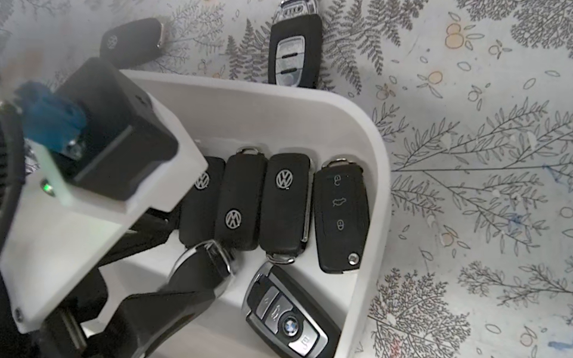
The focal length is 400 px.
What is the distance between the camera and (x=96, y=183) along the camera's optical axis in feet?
0.457

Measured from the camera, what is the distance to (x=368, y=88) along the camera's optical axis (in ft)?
0.915

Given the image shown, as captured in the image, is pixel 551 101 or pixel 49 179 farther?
pixel 551 101

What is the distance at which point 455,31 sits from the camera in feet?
0.858

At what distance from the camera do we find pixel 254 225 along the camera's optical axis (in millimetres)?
272

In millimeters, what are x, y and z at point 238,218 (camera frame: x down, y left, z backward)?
(27, 32, -275)

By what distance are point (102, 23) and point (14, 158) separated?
1.156 feet

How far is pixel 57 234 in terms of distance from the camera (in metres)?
0.152

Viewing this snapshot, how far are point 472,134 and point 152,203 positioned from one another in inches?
7.33

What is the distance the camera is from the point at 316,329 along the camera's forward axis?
0.752 ft

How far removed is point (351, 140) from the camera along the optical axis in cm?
25.0

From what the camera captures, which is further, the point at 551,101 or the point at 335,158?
the point at 335,158

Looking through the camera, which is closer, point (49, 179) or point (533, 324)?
point (49, 179)

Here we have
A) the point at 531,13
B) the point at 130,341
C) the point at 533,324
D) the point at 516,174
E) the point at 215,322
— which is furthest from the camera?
the point at 215,322

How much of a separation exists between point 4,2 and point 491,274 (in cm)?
59.2

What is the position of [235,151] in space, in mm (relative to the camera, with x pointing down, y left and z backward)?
(-17, 37, -309)

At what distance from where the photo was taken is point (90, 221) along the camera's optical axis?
0.150 meters

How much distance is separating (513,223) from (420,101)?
0.091 metres

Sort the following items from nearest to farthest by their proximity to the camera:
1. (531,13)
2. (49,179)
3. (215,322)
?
1. (49,179)
2. (531,13)
3. (215,322)

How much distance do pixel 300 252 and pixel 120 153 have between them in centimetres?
14.7

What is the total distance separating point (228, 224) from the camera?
10.93 inches

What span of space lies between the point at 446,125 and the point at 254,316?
165 mm

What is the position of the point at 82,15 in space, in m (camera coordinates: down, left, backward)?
(-0.151, 0.207, -0.445)
